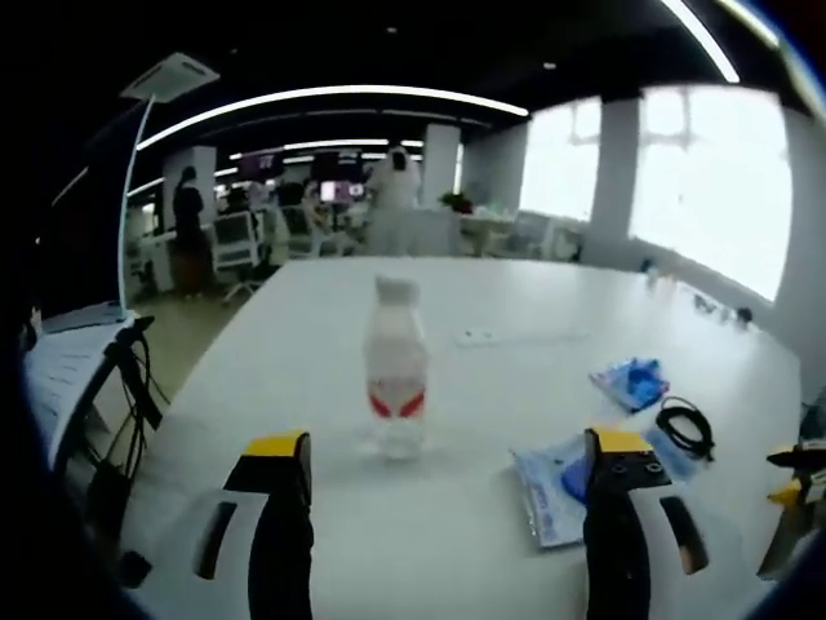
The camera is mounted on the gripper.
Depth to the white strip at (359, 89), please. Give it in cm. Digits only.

271

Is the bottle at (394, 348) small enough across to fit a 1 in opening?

no

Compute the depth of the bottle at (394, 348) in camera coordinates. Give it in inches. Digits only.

8

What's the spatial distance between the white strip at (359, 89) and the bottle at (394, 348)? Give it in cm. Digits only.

421

